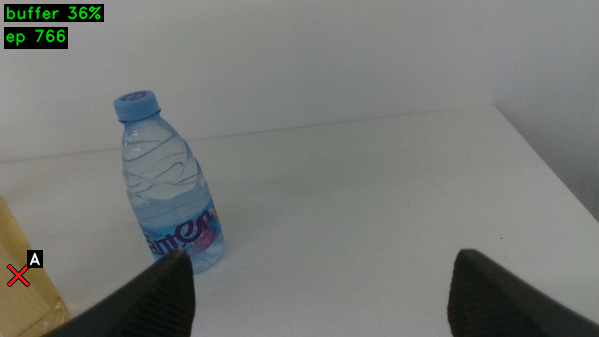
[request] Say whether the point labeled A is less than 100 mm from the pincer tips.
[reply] No.
